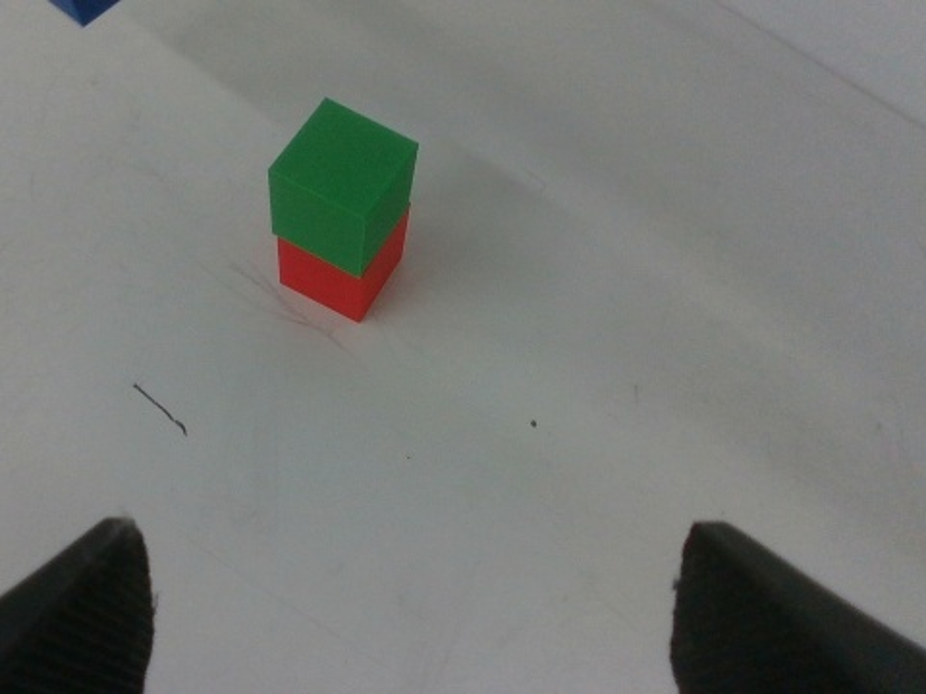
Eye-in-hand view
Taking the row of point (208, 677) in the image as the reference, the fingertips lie above it.
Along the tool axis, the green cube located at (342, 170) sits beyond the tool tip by 29cm.
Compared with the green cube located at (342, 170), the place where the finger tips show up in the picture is lower.
